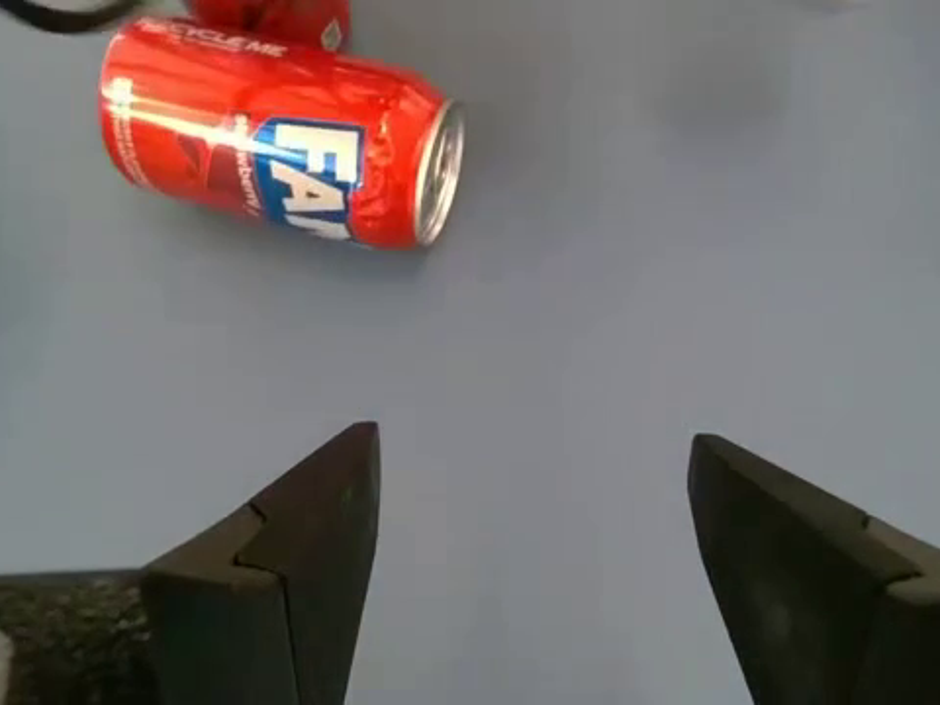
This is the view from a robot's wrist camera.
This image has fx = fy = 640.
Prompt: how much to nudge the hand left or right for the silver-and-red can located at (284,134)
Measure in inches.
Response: Left 2.9 inches.

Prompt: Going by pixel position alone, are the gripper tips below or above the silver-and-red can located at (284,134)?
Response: Below.

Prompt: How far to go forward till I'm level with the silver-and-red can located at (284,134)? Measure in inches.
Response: Around 4.8 inches.

